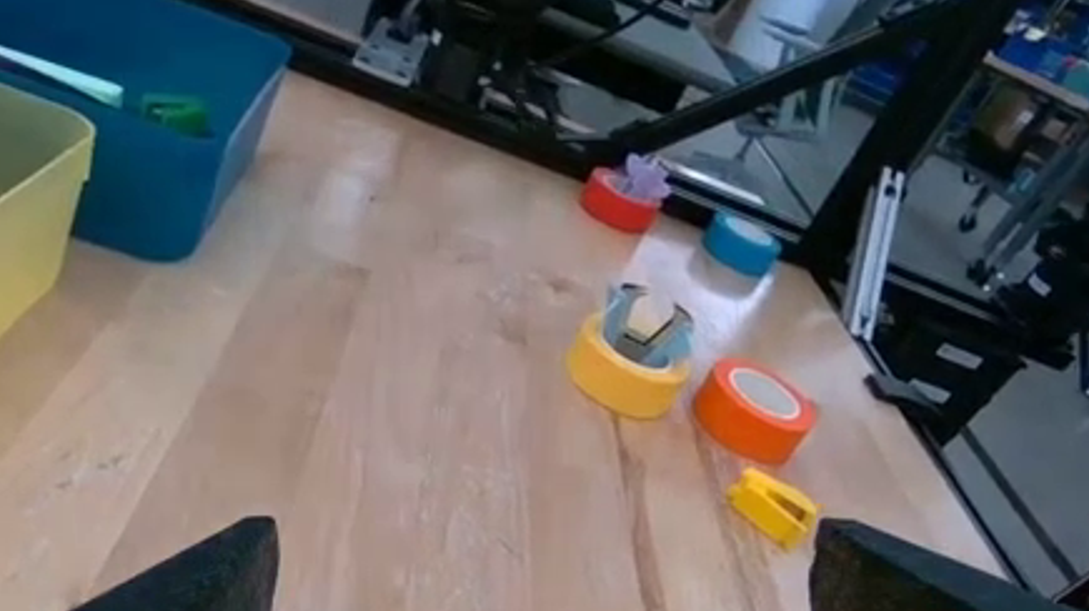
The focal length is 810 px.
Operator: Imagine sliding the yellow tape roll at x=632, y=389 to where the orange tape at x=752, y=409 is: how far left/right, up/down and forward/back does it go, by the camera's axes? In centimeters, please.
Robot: 6.6 cm right, 1.0 cm down, 1.1 cm forward.
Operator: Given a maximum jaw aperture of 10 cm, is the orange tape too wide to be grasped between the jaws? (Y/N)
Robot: N.
